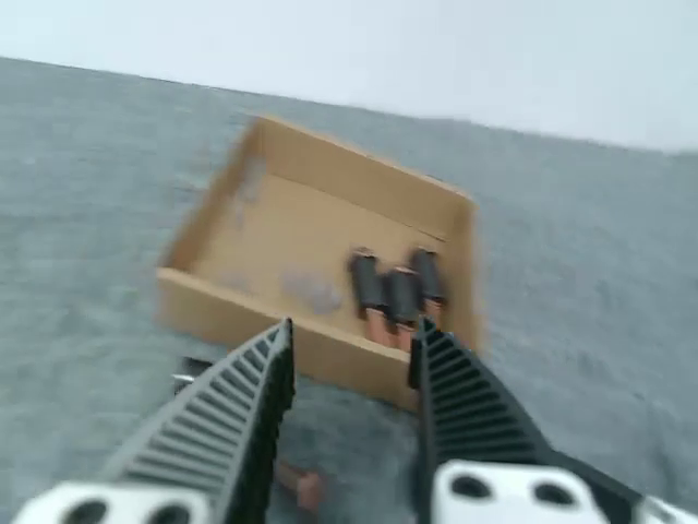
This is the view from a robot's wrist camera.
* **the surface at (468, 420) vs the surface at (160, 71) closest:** surface at (468, 420)
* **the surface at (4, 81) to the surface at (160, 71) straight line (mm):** 116
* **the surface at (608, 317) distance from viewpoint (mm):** 331
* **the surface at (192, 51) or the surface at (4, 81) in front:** surface at (4, 81)
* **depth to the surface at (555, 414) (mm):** 259
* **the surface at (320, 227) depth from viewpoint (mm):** 309
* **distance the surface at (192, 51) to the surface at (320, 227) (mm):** 202
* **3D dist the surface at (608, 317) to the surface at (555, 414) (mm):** 106
